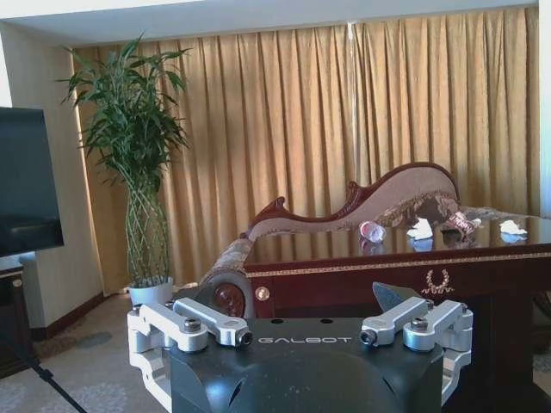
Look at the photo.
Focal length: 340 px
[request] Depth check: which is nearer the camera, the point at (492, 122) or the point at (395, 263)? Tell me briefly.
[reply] The point at (395, 263).
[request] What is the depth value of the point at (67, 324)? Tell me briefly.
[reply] Approximately 273 centimeters.
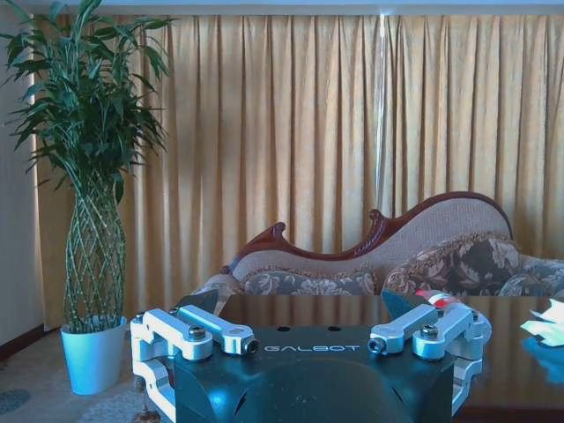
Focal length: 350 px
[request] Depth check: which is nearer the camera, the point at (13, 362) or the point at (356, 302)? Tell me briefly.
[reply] The point at (356, 302).
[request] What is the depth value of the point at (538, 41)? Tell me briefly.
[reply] Approximately 253 centimeters.
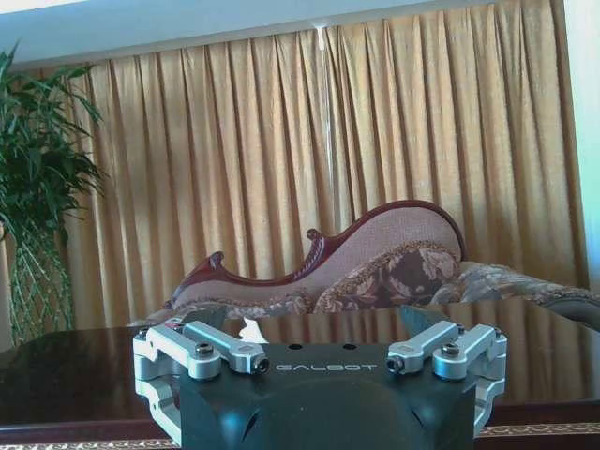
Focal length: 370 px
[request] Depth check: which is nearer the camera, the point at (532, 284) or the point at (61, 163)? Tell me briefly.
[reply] The point at (532, 284).
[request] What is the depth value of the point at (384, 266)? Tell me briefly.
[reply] Approximately 177 centimeters.
